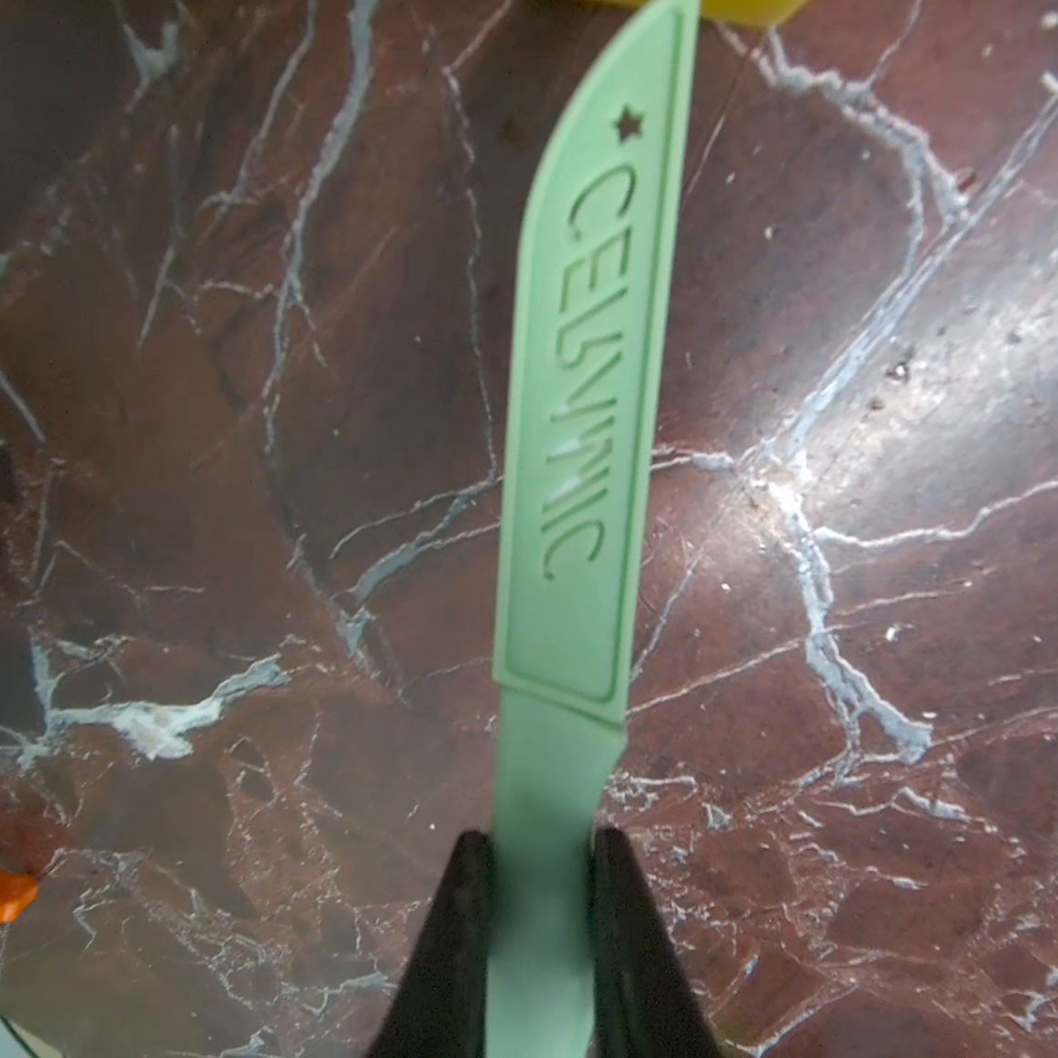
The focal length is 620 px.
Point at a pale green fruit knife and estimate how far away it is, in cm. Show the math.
Pixel: (605, 196)
Endpoints: (502, 506), (644, 520)
Span in pixels = √((644 − 502)² + (520 − 506)²) = 143 px
True span ≈ 1.8 cm
Distance from the camera = focal length × true span ÷ span in pixels = 620 × 1.8 ÷ 143 = 7.8 cm
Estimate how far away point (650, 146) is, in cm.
7.1
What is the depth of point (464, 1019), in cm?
6.0
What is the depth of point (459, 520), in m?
0.137
